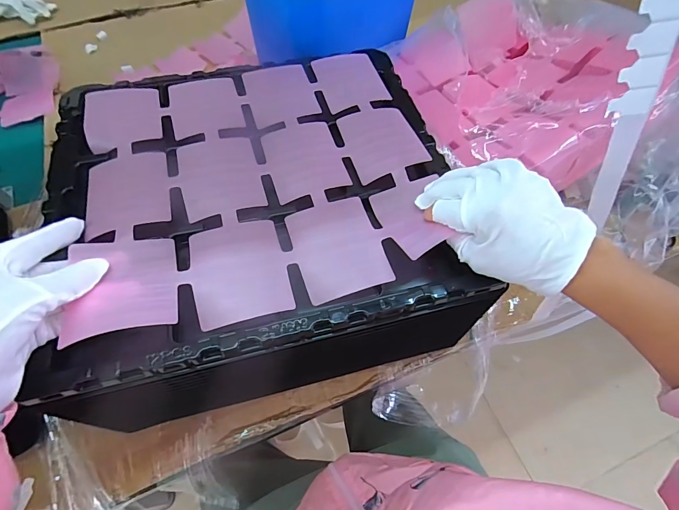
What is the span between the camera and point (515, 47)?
0.567 metres

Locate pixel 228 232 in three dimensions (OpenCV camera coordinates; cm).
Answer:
(-9.4, -1.9, 31.2)

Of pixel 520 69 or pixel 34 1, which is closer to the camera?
pixel 520 69

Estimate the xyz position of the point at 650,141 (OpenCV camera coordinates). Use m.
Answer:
(0.410, -0.149, 0.486)

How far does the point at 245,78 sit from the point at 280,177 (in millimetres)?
156

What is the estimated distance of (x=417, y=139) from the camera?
1.192 feet

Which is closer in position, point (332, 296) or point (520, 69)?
point (332, 296)

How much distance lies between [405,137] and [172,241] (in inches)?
9.41

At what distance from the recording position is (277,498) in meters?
0.526

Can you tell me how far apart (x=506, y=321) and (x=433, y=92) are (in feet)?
1.080

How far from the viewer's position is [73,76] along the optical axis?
0.687 meters

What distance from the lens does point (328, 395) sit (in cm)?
40.0

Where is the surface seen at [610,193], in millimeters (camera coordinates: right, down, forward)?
(225, -51, 304)

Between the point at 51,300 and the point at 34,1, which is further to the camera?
the point at 34,1

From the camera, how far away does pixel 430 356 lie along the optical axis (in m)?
0.422

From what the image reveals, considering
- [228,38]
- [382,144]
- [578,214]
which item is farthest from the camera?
[228,38]

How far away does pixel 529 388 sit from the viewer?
3.710ft

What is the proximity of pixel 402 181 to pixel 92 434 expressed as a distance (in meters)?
0.395

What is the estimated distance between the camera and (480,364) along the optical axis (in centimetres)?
45.3

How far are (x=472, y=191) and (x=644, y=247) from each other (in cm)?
32.4

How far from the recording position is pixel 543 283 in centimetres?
25.8

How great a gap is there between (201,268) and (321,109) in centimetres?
21.7

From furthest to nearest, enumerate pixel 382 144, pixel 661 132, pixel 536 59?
pixel 536 59 → pixel 661 132 → pixel 382 144
